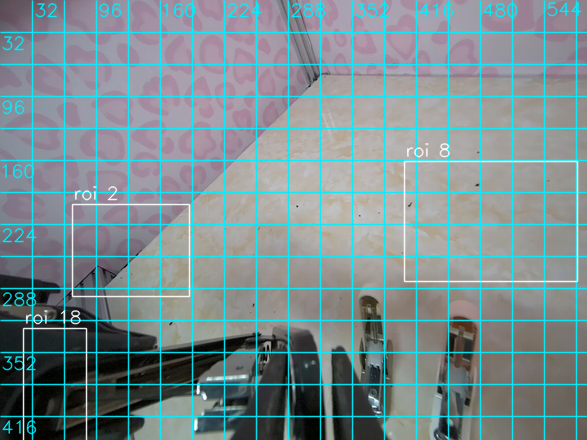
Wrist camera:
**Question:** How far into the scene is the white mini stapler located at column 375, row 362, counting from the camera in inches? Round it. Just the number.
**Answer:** 9

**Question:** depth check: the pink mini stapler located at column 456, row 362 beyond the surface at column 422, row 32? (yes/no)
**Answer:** No.

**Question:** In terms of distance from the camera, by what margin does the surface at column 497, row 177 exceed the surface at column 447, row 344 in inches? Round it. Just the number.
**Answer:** 4

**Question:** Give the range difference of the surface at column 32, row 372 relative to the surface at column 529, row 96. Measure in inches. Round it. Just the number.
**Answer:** -9

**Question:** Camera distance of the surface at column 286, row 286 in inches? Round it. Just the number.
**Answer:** 13

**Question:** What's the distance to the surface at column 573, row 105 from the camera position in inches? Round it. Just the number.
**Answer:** 12

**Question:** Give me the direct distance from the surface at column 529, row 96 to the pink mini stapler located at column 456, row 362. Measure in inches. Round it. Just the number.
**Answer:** 15

